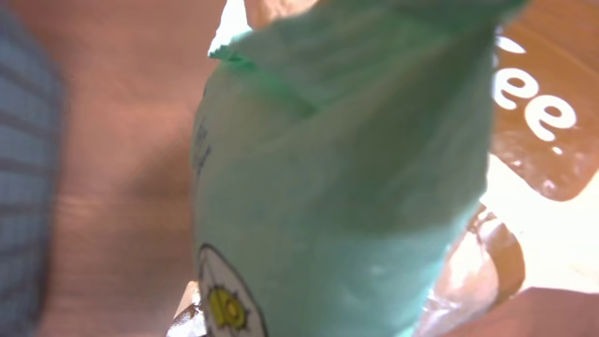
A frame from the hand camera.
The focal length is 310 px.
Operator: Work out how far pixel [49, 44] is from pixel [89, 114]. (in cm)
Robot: 9.8 cm
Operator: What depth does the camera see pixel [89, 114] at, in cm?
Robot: 37.1 cm
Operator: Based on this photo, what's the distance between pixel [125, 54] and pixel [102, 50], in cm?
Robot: 2.7 cm
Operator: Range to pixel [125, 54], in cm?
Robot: 38.7 cm
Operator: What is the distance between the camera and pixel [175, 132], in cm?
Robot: 39.3 cm
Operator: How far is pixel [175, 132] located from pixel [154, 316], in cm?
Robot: 23.0 cm
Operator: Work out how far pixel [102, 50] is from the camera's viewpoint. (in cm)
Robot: 38.1 cm
